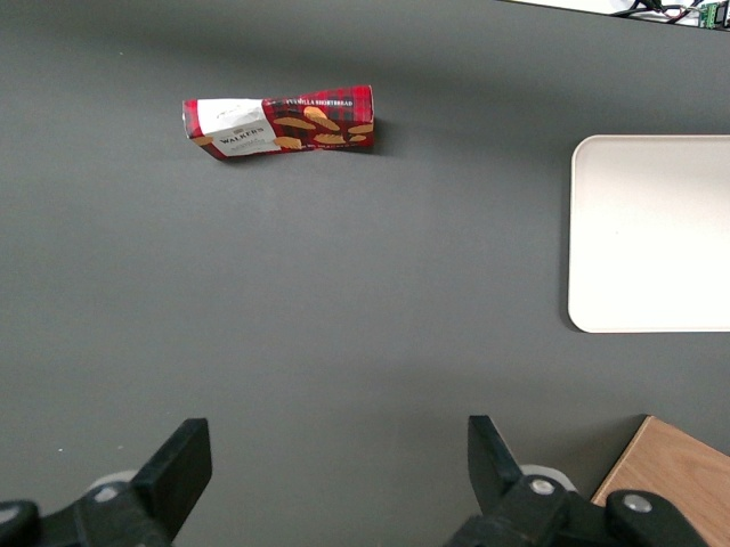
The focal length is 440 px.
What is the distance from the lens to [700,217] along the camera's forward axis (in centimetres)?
59.9

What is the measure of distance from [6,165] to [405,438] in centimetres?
65.6

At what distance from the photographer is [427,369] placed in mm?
612

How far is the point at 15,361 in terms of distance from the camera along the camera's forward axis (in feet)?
2.00

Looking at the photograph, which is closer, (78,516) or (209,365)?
(78,516)

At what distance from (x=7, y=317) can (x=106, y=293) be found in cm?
14.1

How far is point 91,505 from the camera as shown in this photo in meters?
0.10

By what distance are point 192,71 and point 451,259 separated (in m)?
0.43

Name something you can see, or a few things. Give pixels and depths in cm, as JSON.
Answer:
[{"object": "cabinet", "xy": [672, 474], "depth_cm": 53.0}, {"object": "cookie box", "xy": [280, 122], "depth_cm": 51.3}, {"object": "tray", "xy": [650, 235], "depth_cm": 60.0}]

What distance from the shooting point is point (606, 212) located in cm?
59.8

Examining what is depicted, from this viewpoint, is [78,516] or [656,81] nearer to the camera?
[78,516]

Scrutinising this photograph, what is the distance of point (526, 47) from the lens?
585 mm

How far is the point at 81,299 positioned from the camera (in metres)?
0.60

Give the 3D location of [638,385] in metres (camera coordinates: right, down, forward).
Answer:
(0.377, 0.149, 0.615)

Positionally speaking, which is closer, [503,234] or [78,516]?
[78,516]

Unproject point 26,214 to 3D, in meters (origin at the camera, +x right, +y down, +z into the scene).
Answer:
(-0.463, -0.088, 0.595)

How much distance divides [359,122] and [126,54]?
34.7 cm

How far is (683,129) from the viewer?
593 millimetres
